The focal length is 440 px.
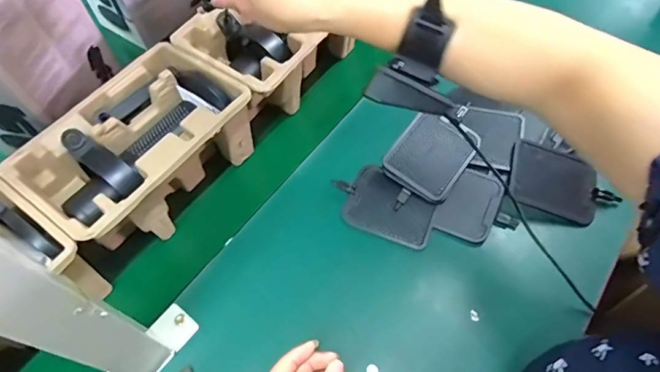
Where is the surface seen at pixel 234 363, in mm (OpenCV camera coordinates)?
(-94, 174, 427)

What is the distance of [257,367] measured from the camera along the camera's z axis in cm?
43.1

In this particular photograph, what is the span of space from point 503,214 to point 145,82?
43.8 centimetres

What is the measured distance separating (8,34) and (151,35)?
0.771 feet

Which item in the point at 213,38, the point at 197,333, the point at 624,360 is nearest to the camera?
the point at 624,360

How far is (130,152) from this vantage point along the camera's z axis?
0.47 metres

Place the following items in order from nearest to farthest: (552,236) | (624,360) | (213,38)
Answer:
(624,360), (552,236), (213,38)

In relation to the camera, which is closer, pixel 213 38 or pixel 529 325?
pixel 529 325

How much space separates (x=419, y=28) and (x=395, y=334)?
0.990ft

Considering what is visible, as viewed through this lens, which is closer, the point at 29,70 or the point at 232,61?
the point at 29,70

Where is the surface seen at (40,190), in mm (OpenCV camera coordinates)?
(-301, 5, 452)

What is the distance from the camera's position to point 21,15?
0.44m

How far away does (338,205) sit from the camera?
50.0cm

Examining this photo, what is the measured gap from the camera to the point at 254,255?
1.599ft

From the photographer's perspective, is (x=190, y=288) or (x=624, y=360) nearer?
(x=624, y=360)

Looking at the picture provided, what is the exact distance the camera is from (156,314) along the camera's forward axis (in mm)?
500

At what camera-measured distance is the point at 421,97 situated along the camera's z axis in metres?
0.36

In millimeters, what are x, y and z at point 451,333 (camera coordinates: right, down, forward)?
(125, 152, 448)

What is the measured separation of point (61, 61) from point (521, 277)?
0.57 metres

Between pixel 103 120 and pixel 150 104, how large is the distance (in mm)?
55

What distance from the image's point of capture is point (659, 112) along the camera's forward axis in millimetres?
282

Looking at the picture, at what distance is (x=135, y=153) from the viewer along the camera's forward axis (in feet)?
1.52

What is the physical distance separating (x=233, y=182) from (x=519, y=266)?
0.36m
